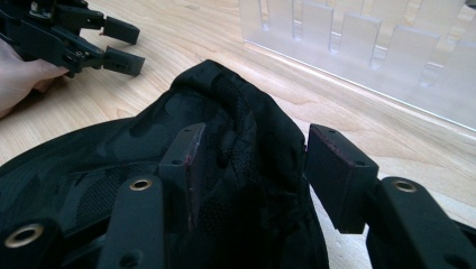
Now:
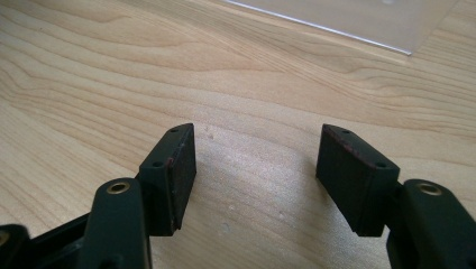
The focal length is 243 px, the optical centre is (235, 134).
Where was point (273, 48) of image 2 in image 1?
[432, 144]
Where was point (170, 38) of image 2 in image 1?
[347, 124]
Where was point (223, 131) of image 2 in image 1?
hidden
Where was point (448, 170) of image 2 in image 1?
out of view
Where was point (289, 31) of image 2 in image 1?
[446, 130]
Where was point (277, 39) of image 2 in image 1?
[436, 136]
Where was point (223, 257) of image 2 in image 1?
out of view
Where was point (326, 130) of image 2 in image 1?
on the gripper
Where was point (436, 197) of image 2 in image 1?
on the gripper
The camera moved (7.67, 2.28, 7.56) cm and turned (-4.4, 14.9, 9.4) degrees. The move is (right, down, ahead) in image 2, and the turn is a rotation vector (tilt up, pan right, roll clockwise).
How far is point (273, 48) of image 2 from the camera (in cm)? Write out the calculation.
Same point in image 1: (432, 144)
Lens distortion: small
Without the rotation = (432, 144) rotated by (4.4, -14.9, -9.4) degrees = (342, 102)
Parallax in x = 342 - 273 = 69 px
Pixels from centre = 342 - 235 = 107 px
Depth = (focal length * move right - pixels from centre * move ahead) / parallax = (243 * 7.67 - 107 * 7.56) / 69 = (1863.81 - 808.92) / 69 = 1054.89 / 69 = 15.3 cm
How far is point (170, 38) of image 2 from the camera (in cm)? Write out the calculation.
Same point in image 1: (347, 124)
Lens distortion: small
Without the rotation = (347, 124) rotated by (4.4, -14.9, -9.4) degrees = (274, 95)
Parallax in x = 274 - 170 = 104 px
Pixels from centre = 274 - 235 = 39 px
Depth = (focal length * move right - pixels from centre * move ahead) / parallax = (243 * 7.67 - 39 * 7.56) / 104 = (1863.81 - 294.84) / 104 = 1568.97 / 104 = 15.1 cm
